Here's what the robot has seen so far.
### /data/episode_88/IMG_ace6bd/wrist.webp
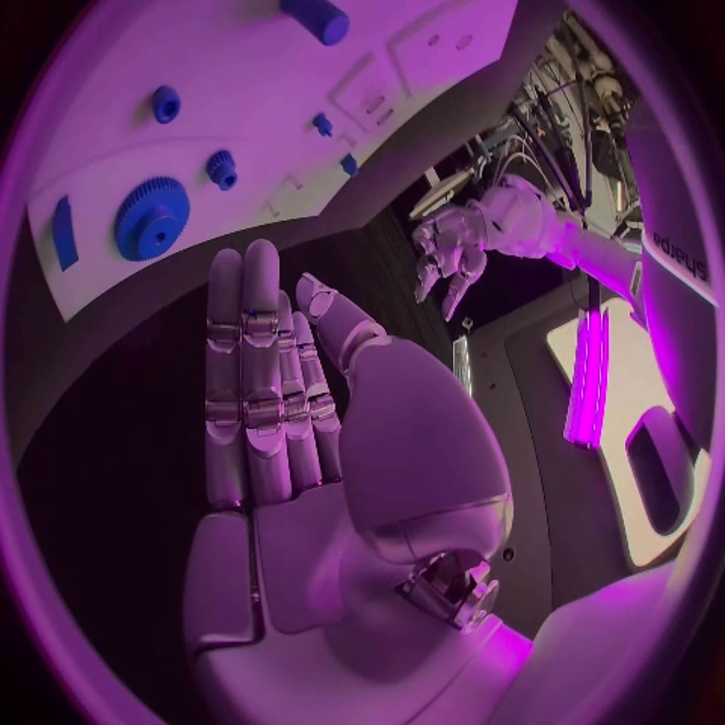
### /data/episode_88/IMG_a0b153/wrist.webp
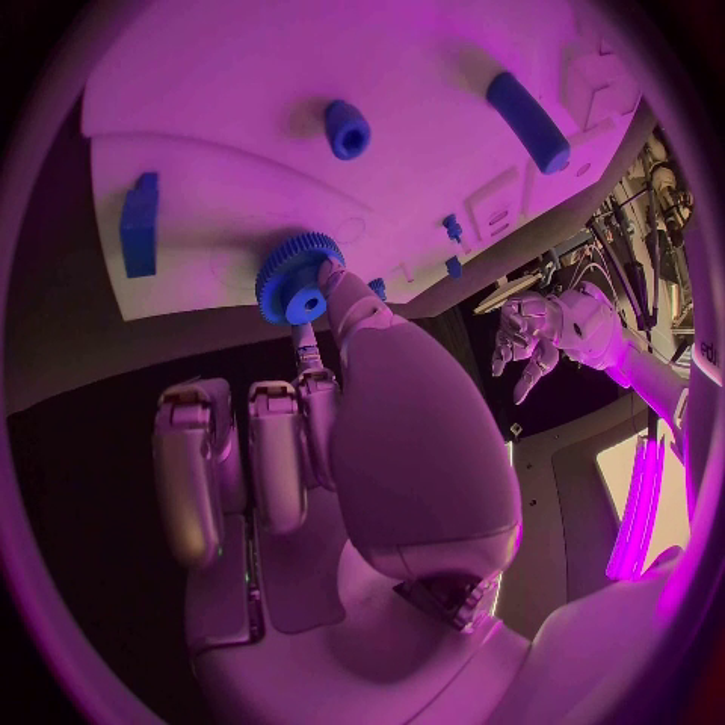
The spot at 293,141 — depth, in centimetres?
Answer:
6.0 centimetres.
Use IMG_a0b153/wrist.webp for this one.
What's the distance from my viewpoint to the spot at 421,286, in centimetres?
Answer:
32.0 centimetres.
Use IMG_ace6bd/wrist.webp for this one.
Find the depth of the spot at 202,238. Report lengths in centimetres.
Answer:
16.9 centimetres.
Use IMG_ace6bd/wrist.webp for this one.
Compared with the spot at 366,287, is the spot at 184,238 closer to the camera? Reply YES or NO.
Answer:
YES.
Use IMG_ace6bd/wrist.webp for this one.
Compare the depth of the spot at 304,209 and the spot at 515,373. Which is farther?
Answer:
The spot at 515,373.
